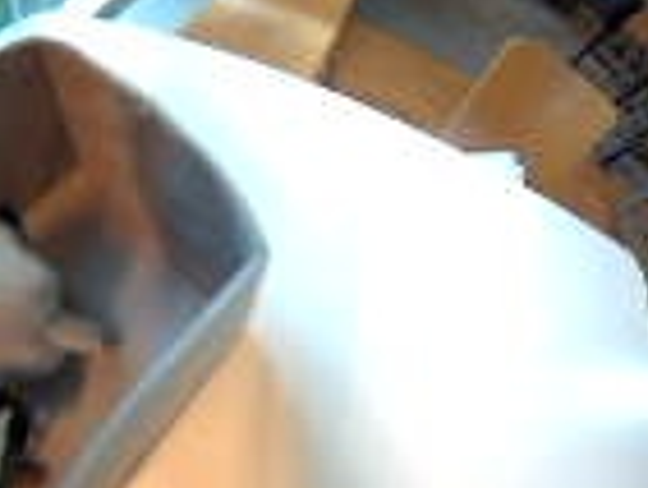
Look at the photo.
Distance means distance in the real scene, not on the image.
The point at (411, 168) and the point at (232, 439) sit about 37.0 cm from each other.
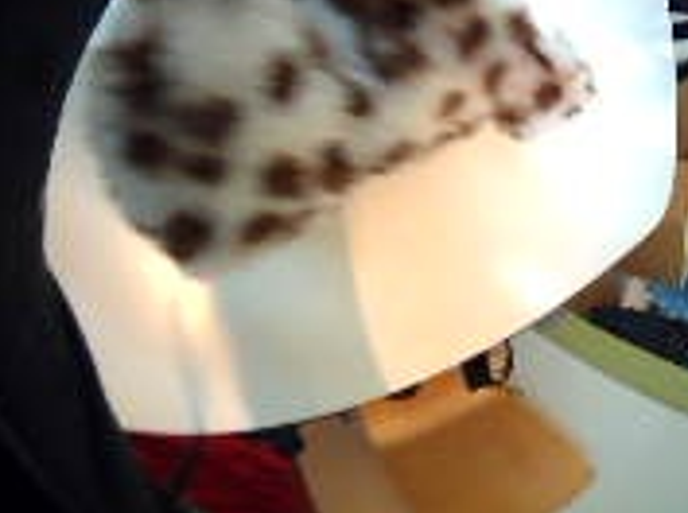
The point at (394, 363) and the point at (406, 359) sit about 0.7 cm from each other.
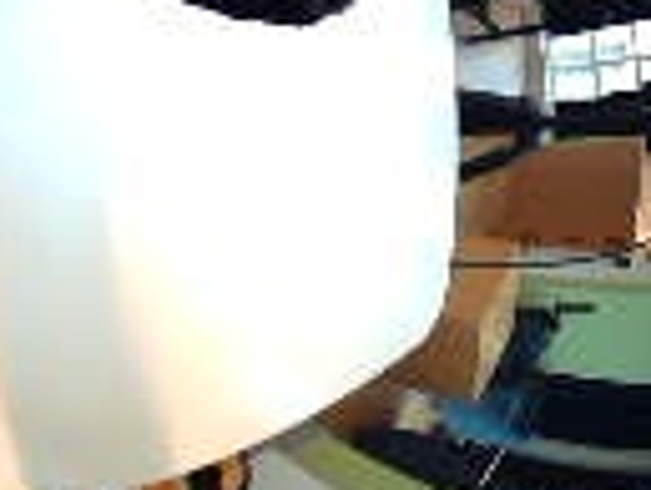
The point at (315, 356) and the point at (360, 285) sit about 8.4 cm from each other.
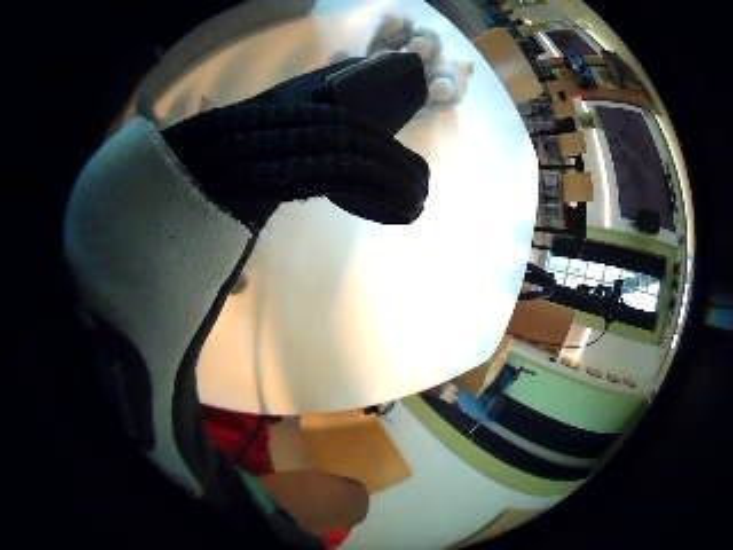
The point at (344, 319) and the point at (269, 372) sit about 9.3 cm from each other.
